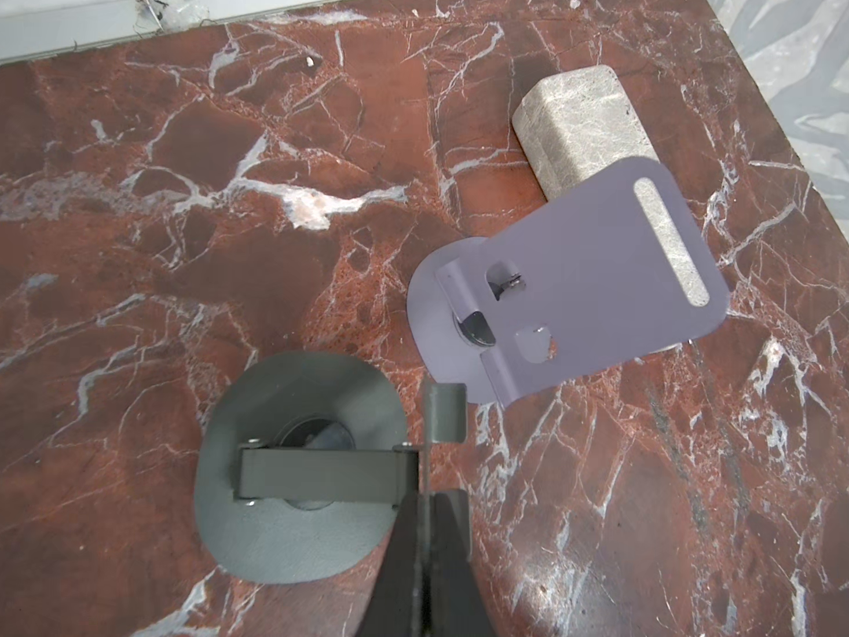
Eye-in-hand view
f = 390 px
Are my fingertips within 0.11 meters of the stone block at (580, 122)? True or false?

false

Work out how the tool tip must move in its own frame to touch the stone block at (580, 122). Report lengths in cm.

right 8.7 centimeters, then up 6.9 centimeters, then forward 17.9 centimeters

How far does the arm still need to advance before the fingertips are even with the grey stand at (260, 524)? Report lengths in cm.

3.1 centimeters

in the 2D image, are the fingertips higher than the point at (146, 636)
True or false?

true

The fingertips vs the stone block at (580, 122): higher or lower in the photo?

lower

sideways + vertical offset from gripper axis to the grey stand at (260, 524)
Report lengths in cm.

left 6.3 centimeters, then down 4.9 centimeters

